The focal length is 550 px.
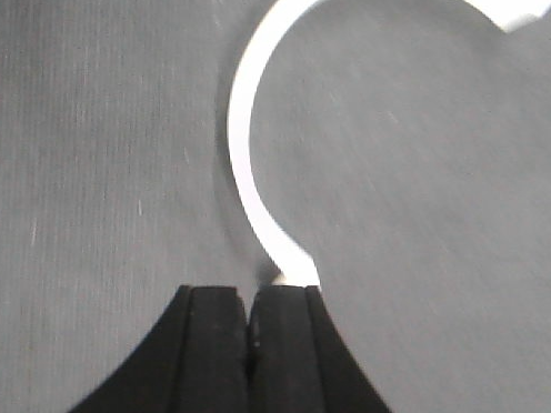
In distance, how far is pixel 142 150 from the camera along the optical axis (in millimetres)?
253

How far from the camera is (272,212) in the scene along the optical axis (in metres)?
0.266

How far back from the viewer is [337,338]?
9.4 centimetres

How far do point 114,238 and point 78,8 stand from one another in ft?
0.354

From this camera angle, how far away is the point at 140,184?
25.5 centimetres

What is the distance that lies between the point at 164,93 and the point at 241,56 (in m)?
0.040

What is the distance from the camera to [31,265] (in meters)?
0.254

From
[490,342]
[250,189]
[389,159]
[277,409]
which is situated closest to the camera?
[277,409]

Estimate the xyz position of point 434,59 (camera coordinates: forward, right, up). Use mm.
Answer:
(268, 77, 72)

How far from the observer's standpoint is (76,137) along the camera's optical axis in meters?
0.248

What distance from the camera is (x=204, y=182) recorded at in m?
0.259

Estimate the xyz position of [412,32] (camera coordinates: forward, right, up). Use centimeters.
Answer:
(26.5, 6.6, 8.4)

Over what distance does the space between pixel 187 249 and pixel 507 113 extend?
0.170 metres

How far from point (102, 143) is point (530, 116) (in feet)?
0.686

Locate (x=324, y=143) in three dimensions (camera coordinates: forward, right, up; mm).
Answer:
(266, 24, 31)

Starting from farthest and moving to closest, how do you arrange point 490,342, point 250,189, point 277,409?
point 490,342 > point 250,189 > point 277,409

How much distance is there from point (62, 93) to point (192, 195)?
0.251 feet

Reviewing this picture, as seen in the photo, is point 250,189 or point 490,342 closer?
point 250,189

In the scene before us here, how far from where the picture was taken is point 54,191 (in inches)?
9.86

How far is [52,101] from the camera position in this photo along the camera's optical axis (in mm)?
245

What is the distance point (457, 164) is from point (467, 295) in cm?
6.6

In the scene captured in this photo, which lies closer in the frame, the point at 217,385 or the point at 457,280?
the point at 217,385

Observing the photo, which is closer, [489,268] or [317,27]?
[317,27]
